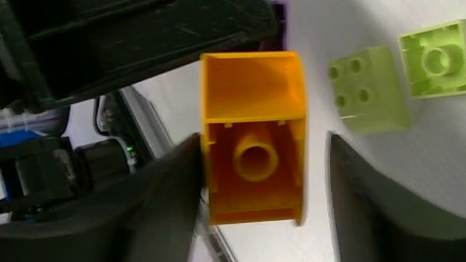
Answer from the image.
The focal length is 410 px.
**Question:** What does the orange lego at 253,106 measure lengthwise in cm? Leave out the unit.
**Answer:** 5.7

**Question:** Tell me if the orange lego at 253,106 would slide into a 2 cm opening without touching the sides. Answer yes or no.
**Answer:** No.

**Question:** Find which of the purple lego at 276,43 and the orange lego at 253,106 lies farther from the camera.
**Answer:** purple lego

**Question:** How distant is the purple lego at 276,43 from the orange lego at 253,106 in cm? Leave out the unit.
**Answer:** 3.4

